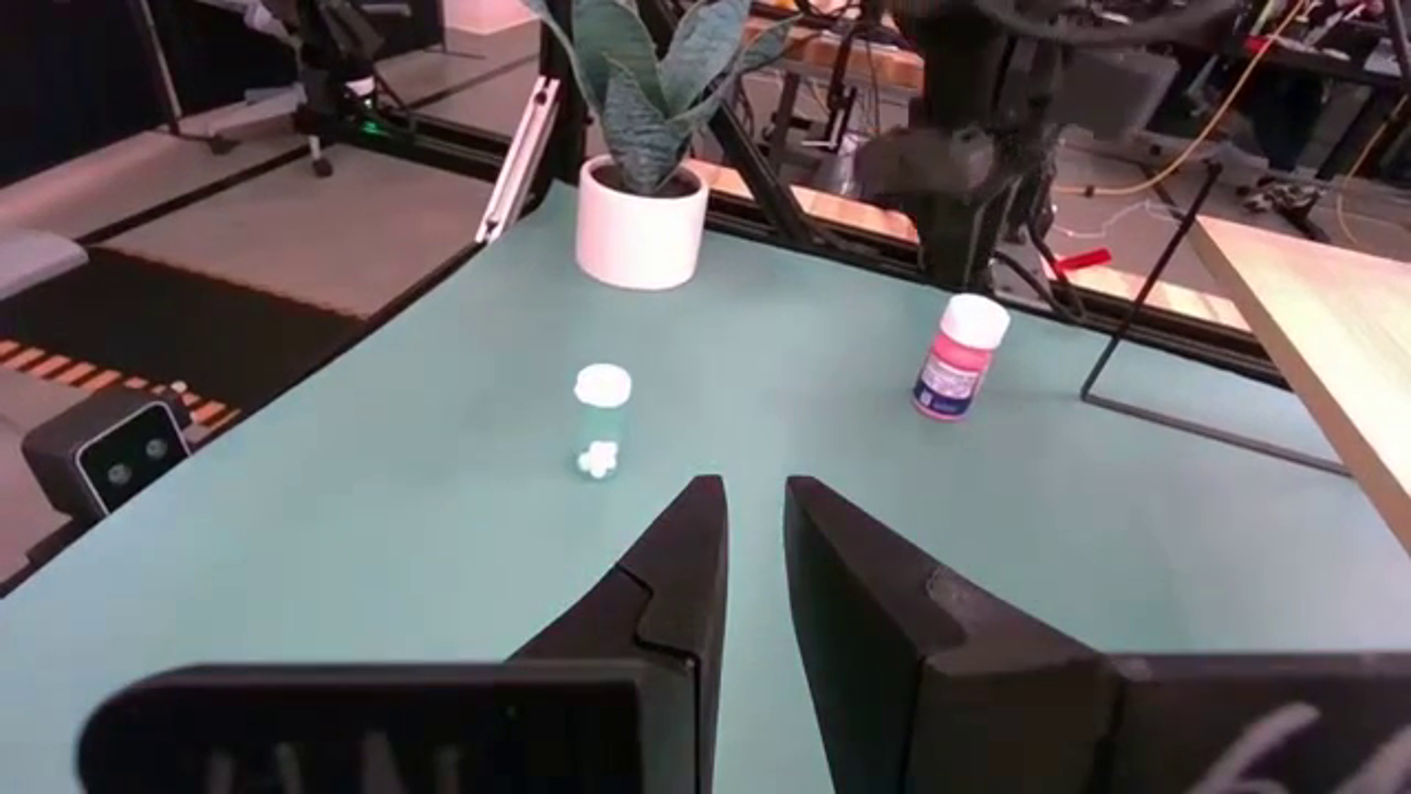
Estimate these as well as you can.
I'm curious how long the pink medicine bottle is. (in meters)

0.083

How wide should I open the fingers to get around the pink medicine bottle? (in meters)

0.036

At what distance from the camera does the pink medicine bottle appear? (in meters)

0.448

